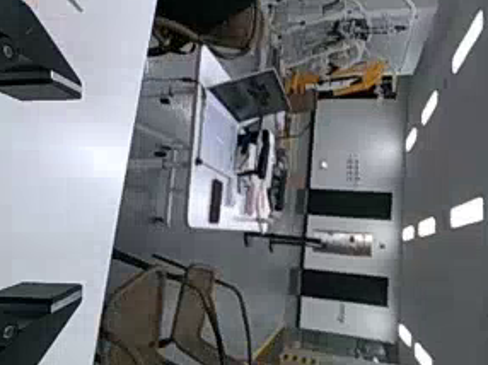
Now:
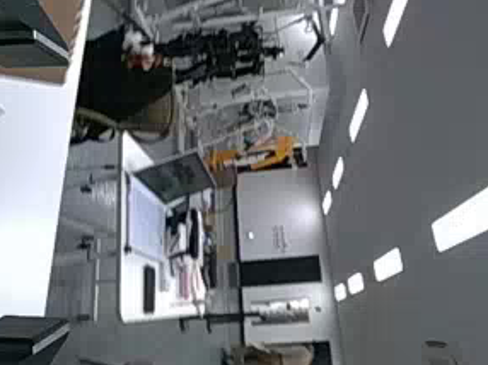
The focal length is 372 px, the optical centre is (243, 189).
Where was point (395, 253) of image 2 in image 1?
[478, 202]
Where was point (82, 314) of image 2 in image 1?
[157, 217]
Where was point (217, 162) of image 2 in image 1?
[298, 86]
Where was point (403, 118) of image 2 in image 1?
out of view
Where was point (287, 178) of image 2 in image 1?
[371, 109]
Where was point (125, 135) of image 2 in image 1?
[204, 49]
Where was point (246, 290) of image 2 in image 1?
[312, 217]
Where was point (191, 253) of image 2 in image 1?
[259, 173]
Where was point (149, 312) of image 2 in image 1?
[213, 223]
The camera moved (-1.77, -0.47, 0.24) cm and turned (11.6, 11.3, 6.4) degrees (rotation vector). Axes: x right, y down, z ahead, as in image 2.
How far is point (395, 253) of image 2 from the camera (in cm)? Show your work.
Match in image 1: (478, 202)
Lens distortion: small
Without the rotation = (478, 202) rotated by (-11.6, -11.3, -6.4) degrees = (393, 253)
Shift in x = 393 - 395 = -2 px, too small to triangulate
Estimated depth: about 484.1 cm
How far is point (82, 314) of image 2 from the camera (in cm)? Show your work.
Match in image 1: (157, 217)
Lens distortion: small
Without the rotation = (157, 217) rotated by (-11.6, -11.3, -6.4) degrees = (78, 315)
Shift in x = 78 - 82 = -4 px, too small to triangulate
Estimated depth: about 224.1 cm
